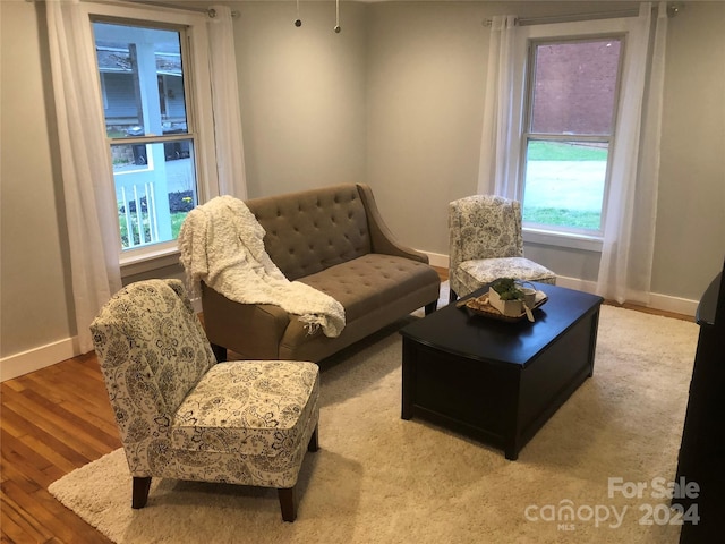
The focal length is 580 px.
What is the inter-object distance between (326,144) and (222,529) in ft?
12.4

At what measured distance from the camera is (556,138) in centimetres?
467

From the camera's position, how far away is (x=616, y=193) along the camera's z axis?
4289 millimetres

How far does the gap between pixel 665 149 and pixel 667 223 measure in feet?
1.76

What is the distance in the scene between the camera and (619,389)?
318 centimetres

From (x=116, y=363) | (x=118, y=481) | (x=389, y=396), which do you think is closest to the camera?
(x=116, y=363)

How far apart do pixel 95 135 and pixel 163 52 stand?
2.97 feet

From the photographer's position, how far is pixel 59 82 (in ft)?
10.7

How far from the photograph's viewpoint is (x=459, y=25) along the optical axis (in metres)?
4.87

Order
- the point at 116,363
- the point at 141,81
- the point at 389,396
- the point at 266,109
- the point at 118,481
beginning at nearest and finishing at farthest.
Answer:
the point at 116,363 < the point at 118,481 < the point at 389,396 < the point at 141,81 < the point at 266,109

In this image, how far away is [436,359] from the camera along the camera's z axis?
2.71m

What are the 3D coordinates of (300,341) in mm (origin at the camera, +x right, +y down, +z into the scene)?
(-311, 351, 2943)

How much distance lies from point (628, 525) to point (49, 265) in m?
3.27

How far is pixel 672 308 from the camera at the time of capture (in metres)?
4.36

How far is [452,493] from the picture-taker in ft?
7.70

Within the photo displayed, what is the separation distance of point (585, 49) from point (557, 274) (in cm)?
177

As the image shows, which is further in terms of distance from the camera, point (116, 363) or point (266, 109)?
point (266, 109)

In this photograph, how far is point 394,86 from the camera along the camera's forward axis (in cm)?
540

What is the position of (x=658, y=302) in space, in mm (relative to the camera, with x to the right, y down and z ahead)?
(2237, 227, 4406)

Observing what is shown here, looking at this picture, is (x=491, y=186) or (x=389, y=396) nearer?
(x=389, y=396)

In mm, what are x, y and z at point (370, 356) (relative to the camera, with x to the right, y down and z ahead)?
(52, 519, 3590)

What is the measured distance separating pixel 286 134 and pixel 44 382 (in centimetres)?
264

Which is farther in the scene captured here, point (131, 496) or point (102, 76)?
point (102, 76)
